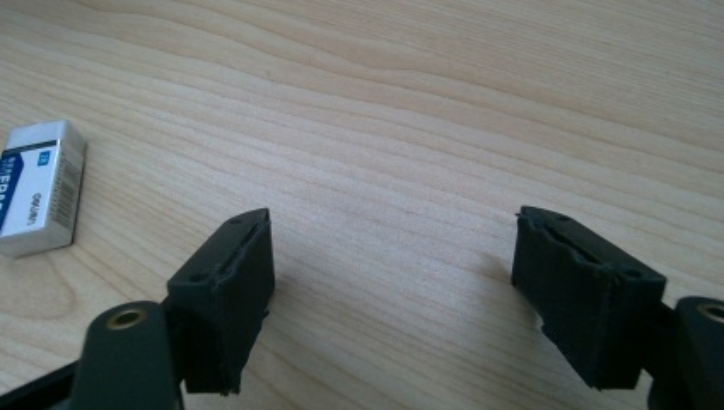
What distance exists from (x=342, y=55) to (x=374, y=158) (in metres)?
0.054

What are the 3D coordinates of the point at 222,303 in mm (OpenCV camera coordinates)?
(-23, 17, 62)

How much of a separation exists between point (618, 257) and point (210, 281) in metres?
0.070

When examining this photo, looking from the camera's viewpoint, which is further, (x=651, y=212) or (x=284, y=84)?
(x=284, y=84)

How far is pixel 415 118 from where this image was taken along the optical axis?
136mm

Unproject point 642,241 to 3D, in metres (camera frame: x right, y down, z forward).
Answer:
(0.085, 0.011, 0.111)

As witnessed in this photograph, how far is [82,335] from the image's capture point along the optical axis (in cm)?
9.8

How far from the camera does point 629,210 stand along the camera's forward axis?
0.383 feet

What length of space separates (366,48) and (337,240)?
89mm

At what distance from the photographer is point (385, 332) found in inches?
3.88

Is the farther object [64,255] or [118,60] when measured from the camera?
[118,60]

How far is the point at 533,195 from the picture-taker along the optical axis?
11.9cm

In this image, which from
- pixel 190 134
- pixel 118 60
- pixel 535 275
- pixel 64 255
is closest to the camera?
pixel 535 275

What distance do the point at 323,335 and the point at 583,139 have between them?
0.111 meters

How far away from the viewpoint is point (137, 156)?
0.420 ft

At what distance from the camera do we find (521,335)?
98mm

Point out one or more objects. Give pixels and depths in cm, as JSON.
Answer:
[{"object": "eraser", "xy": [35, 187], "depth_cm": 10.7}]

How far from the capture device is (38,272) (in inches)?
4.21
